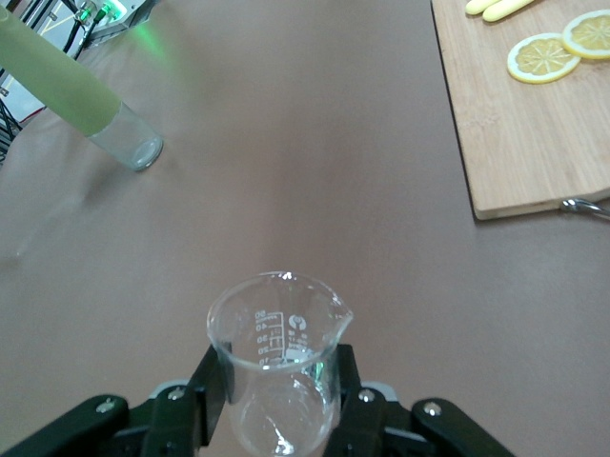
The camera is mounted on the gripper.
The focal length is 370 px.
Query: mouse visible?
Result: No
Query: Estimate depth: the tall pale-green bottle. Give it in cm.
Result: The tall pale-green bottle sits 44.7 cm from the camera.
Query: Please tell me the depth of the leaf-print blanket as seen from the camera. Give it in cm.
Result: I'd need a view that shows the leaf-print blanket, and this one doesn't.
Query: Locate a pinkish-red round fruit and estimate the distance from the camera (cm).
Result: This image doesn't seem to have a pinkish-red round fruit in it.
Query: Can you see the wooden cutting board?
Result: Yes
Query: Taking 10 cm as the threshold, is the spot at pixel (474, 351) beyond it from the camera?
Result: Yes
